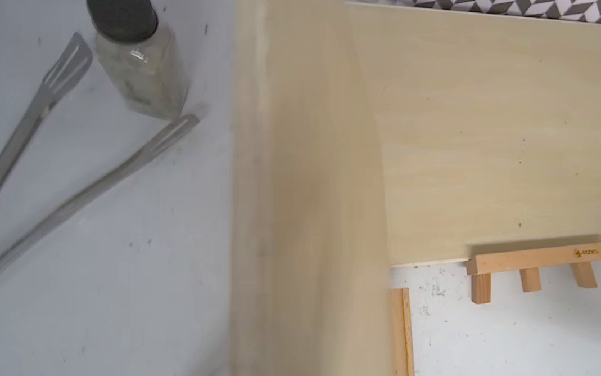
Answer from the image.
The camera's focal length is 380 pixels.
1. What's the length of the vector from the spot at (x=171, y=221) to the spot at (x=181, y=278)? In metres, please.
0.056
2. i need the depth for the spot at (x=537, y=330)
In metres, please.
0.432
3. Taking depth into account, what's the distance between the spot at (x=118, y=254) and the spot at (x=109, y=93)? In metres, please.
0.164
